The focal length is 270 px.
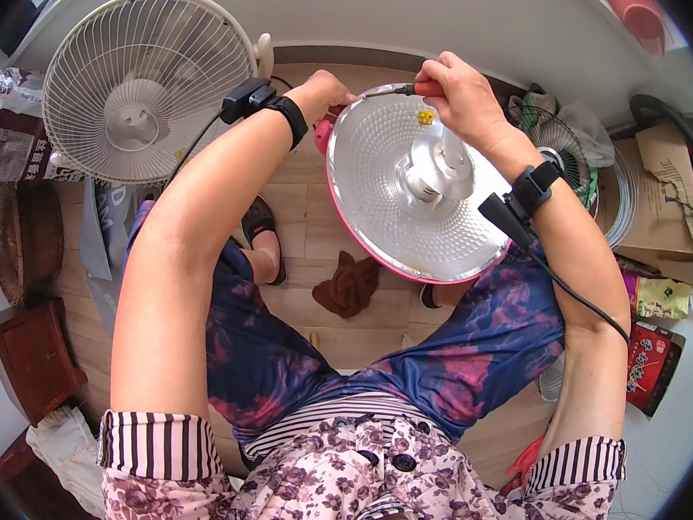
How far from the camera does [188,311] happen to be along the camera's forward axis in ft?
0.495

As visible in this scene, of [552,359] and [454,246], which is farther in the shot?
[454,246]

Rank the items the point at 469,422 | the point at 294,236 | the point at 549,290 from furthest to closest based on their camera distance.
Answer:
the point at 294,236
the point at 469,422
the point at 549,290

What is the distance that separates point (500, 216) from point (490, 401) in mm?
252

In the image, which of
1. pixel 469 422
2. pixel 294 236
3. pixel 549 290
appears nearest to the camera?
pixel 549 290

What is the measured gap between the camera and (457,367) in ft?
1.126

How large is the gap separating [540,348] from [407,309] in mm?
509

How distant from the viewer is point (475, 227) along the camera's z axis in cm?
42.3

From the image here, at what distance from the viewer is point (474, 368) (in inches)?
12.53

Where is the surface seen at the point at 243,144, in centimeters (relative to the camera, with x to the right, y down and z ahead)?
(-8.7, -9.8, 19.9)

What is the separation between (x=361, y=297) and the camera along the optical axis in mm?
692

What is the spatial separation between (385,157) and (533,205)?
27.4cm

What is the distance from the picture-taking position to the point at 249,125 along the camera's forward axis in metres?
0.213

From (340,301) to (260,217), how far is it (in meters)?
0.292

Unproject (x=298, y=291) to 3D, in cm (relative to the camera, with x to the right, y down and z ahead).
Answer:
(-13.2, 8.7, 72.1)

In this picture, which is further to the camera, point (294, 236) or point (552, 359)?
point (294, 236)

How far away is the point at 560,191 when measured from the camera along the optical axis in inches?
7.38

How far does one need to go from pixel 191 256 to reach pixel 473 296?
1.246ft

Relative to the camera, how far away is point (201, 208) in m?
0.168

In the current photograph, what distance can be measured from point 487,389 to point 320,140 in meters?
0.424

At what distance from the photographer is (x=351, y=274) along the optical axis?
26.33 inches

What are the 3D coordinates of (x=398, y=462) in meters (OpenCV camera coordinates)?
(0.052, 0.194, 0.199)
